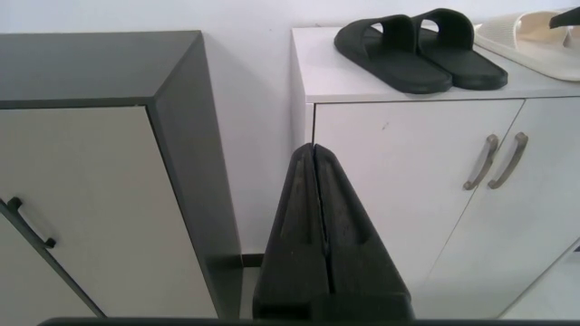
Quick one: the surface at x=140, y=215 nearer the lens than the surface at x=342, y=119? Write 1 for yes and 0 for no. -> 0
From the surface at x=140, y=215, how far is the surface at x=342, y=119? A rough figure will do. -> 214 mm
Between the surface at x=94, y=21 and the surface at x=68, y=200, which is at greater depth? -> the surface at x=94, y=21
